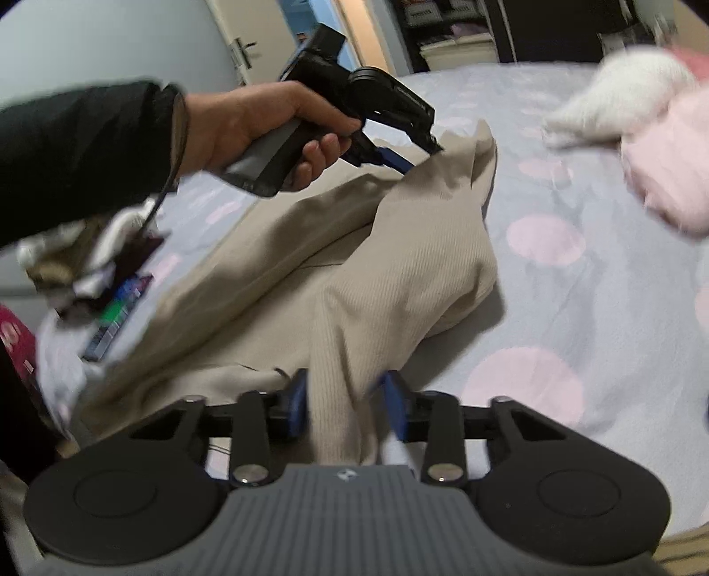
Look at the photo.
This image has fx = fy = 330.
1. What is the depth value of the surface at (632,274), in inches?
roughly 7.1 inches
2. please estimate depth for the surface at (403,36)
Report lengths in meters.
roughly 1.797 meters
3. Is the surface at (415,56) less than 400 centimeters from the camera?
yep
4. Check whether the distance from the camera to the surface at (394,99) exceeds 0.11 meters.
yep
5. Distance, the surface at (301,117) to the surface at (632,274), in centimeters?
roughly 29.0 centimeters
